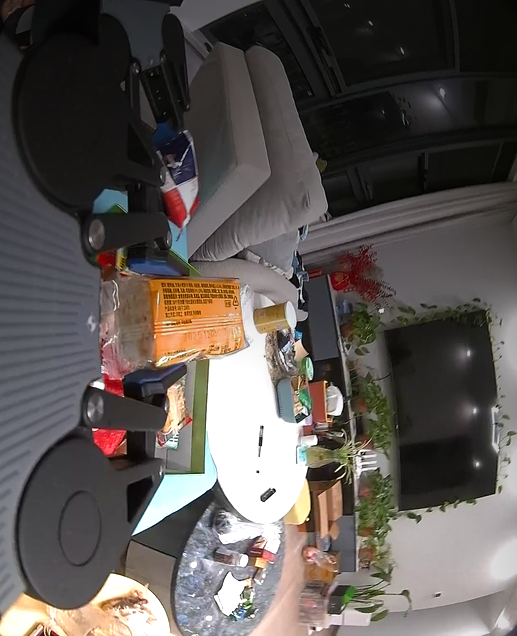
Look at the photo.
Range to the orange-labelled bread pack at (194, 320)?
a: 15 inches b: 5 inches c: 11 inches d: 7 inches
b
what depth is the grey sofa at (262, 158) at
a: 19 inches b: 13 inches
a
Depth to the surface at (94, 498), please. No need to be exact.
2 inches
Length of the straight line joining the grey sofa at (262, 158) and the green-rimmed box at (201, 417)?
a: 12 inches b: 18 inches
b
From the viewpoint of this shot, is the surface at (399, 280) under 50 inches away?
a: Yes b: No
b
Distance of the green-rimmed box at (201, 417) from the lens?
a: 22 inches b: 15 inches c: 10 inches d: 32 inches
b
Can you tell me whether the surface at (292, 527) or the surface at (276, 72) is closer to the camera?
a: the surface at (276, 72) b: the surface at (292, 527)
a
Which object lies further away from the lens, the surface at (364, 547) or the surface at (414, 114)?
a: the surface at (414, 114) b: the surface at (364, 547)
b
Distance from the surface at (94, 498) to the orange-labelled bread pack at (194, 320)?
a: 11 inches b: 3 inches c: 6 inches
b
